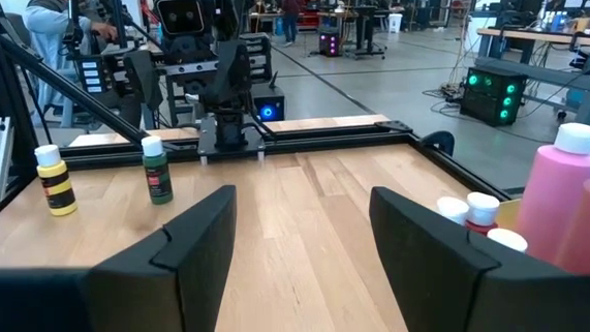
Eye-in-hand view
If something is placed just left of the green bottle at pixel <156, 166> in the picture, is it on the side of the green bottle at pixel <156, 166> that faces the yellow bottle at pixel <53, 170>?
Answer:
yes
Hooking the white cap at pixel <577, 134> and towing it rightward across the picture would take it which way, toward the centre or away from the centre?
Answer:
away from the centre
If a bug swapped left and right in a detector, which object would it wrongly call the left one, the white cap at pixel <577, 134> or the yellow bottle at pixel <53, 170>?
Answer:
the white cap
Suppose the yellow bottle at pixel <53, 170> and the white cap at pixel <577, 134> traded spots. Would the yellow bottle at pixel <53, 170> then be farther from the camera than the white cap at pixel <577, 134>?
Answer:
no
